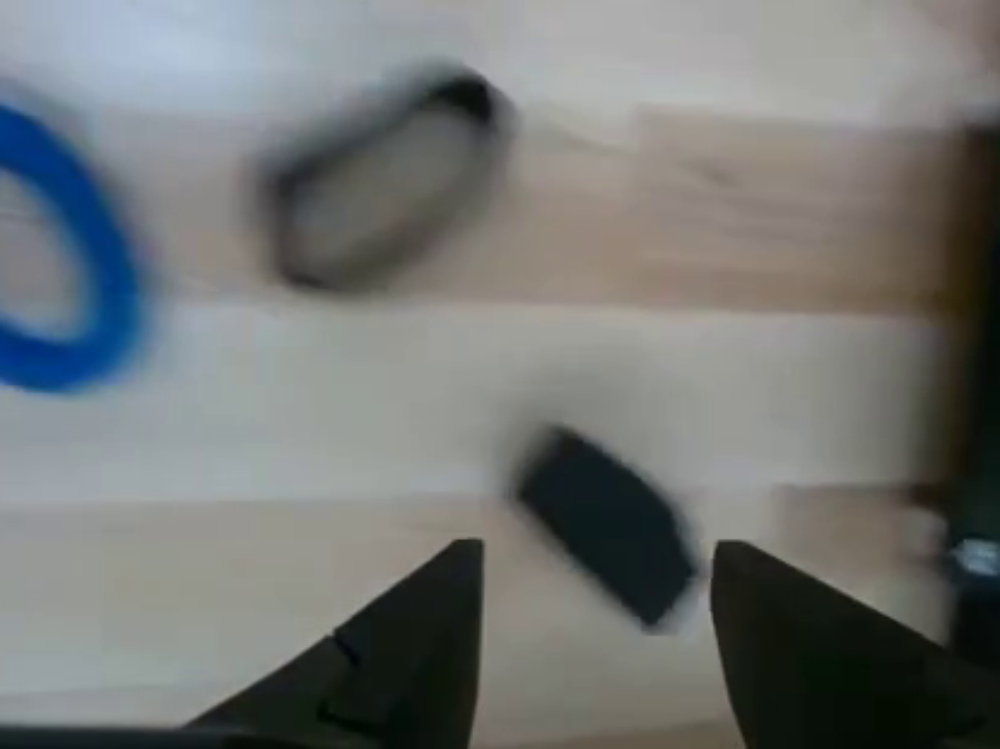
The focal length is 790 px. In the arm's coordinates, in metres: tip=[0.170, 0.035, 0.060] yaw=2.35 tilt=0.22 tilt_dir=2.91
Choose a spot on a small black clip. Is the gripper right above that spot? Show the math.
Small black clip: pixel (608, 523)
Going straight down, the gripper lands at: (507, 436)
Error right in the image ≈ 0.022 m
Error up in the image ≈ -0.019 m
Image right, in the arm's axes = (cos(yaw), sin(yaw)) = (cos(2.35), sin(2.35)) = (-0.703, 0.711)
Image up, in the arm's axes = (-sin(yaw), cos(yaw)) = (-0.711, -0.703)
Move = error right · image right + error up · image up = 0.022 · (-0.703, 0.711) + (-0.019) · (-0.711, -0.703) = (-0.002, 0.029) m
New position = tip + move = (0.170, 0.035) + (-0.002, 0.029) = (0.168, 0.064) m
Distance to move = √((-0.002)² + 0.029²) = 0.029 m
Lined up (within 0.02 m)? 0.029 ≥ 0.02, so no
